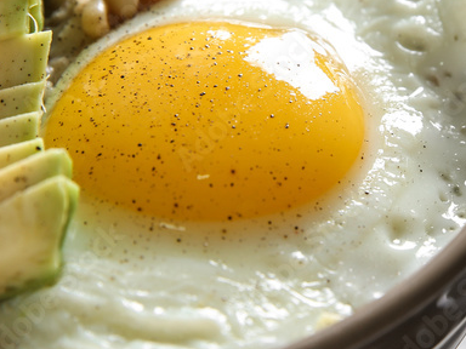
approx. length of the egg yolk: 48 mm.
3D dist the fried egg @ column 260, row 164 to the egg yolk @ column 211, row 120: 11 mm.
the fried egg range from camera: 246 mm.
